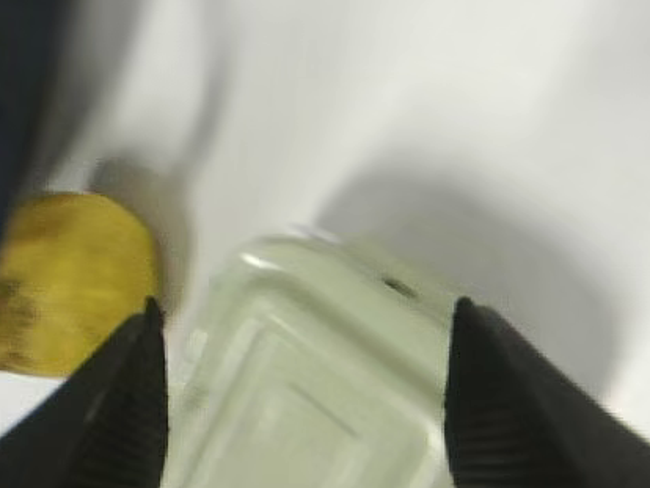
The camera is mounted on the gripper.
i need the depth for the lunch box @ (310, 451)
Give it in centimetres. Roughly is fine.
22 centimetres
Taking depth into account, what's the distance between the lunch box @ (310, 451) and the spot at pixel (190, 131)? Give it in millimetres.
144 millimetres
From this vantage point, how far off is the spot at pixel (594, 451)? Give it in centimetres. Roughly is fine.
8 centimetres
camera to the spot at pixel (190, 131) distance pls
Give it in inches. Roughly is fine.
12 inches
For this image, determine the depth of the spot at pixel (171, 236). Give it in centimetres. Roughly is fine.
32 centimetres
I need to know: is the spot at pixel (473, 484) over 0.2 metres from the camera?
no
